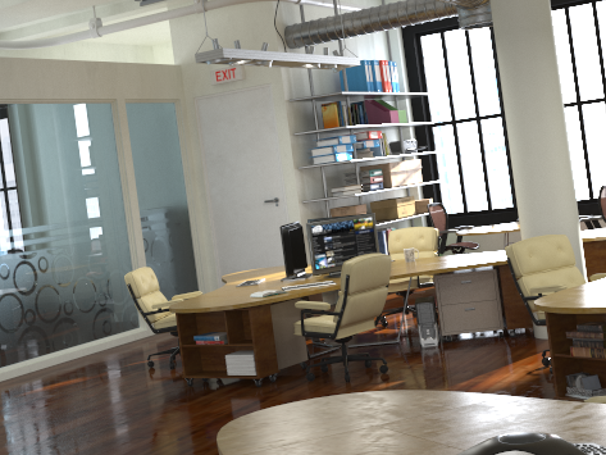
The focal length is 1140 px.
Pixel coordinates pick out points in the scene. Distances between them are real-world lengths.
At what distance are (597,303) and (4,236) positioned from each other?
715cm

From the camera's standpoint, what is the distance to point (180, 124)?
15.5m

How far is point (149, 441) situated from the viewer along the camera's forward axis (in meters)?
8.09

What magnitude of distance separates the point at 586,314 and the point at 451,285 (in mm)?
3343

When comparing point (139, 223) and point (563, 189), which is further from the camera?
point (139, 223)

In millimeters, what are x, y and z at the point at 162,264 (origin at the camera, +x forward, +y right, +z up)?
(14853, -1861, -489)

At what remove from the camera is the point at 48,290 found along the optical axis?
41.9 ft

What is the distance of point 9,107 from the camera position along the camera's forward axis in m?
12.5

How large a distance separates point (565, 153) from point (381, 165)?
19.3 feet

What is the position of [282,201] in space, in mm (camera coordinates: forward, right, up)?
(15079, -287, 341)

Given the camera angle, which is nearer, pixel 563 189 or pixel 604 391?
pixel 604 391

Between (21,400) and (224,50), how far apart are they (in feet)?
12.3

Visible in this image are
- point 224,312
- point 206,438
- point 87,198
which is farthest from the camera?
point 87,198

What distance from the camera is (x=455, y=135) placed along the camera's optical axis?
59.4ft

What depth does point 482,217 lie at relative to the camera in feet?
58.7

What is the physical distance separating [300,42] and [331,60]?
3.08m

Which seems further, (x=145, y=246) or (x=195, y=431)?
(x=145, y=246)

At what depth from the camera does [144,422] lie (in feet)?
28.9

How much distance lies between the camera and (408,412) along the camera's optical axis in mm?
4620

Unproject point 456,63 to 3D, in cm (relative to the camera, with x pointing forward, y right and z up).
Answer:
(2344, 307, 333)

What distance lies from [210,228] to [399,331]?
4233 millimetres

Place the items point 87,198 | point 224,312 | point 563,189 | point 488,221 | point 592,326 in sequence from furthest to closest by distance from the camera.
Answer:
point 488,221, point 87,198, point 563,189, point 224,312, point 592,326

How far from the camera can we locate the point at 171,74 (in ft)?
50.3
